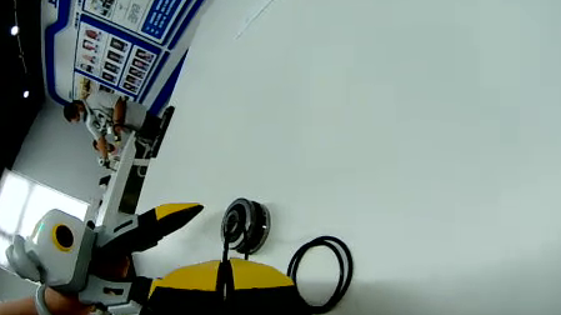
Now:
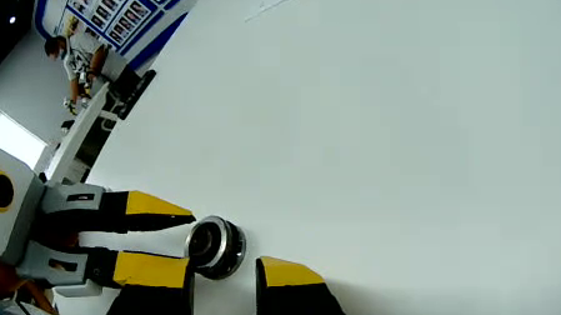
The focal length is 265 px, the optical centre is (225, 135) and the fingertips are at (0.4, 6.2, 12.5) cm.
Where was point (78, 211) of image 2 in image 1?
[123, 235]
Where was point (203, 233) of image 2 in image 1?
[231, 214]
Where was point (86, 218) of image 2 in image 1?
[129, 239]
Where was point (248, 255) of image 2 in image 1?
[273, 229]
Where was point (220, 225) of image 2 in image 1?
[244, 204]
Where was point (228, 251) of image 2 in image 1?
[253, 225]
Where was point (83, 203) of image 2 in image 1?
[125, 228]
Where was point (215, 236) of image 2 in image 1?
[241, 214]
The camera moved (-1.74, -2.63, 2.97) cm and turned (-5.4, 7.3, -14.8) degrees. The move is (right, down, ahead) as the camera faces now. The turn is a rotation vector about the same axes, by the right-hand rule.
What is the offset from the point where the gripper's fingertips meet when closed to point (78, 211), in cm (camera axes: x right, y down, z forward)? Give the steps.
In image 1: (123, 235)
Lens distortion: too large to triangulate
Estimated depth ~ 16.5 cm
Right of the camera ~ -10.6 cm
Down from the camera ~ 5.6 cm
From the fingertips = (right, down, depth) - fingertips = (-10.6, 5.6, 16.5) - (0.4, 6.2, 12.5) = (-11.0, -0.6, 4.0) cm
Would closing now pinch that exact spot? no
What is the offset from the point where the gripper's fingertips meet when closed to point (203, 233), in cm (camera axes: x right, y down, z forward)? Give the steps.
In image 1: (231, 214)
Lens distortion: small
Corrected for the turn = (231, 214) rotated by (5.4, -7.3, 14.8) degrees = (181, 183)
Shift in y = 183 - 233 = -50 px
Pixels from centre = 183 - 135 = 48 px
Depth = (focal length * move down - pixels from centre * move ahead) / shift = (265 * (-2.63) - 48 * 2.97) / (-50) = (-696.95 - 142.56) / (-50) = -839.51 / (-50) = 16.8 cm
Right of the camera ~ -1.5 cm
Down from the camera ~ 6.5 cm
From the fingertips = (right, down, depth) - fingertips = (-1.5, 6.5, 16.8) - (0.4, 6.2, 12.5) = (-1.9, 0.3, 4.3) cm
Would closing now pinch that exact spot? no
